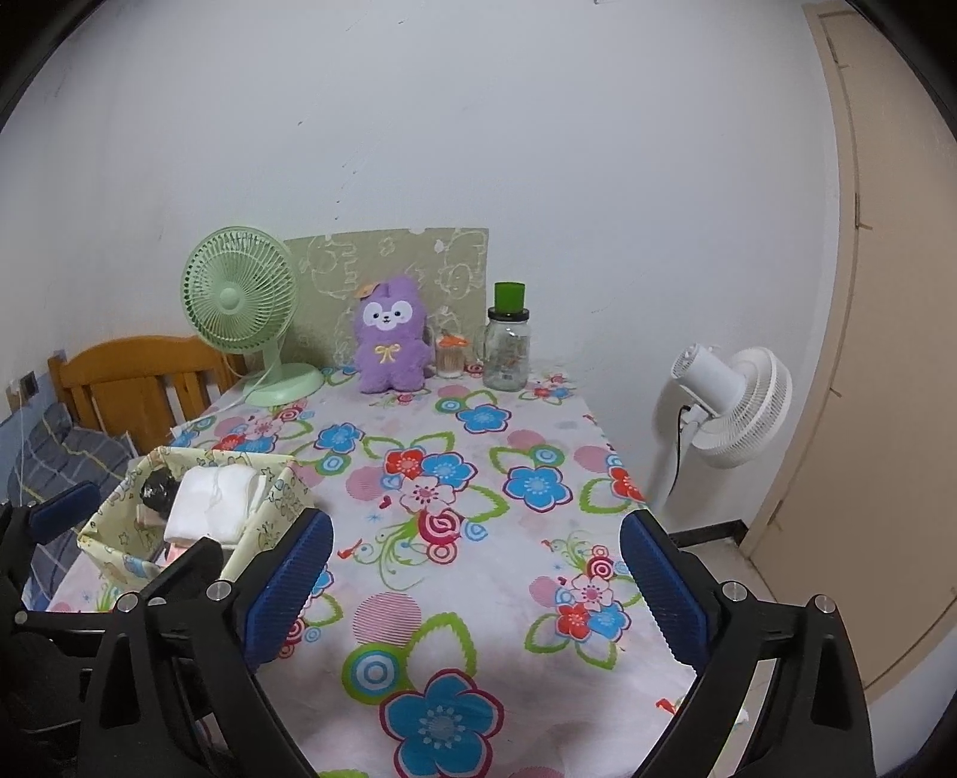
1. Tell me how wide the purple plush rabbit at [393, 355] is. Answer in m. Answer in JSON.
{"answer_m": 0.125}
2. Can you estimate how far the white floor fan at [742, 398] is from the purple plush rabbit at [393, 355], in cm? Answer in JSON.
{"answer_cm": 69.5}
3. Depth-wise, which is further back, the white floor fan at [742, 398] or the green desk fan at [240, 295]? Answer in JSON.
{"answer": "white floor fan"}
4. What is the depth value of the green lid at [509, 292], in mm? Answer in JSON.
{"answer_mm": 588}
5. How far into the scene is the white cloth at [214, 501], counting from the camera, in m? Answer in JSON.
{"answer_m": 0.226}
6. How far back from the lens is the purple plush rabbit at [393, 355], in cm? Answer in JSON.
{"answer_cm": 62.4}
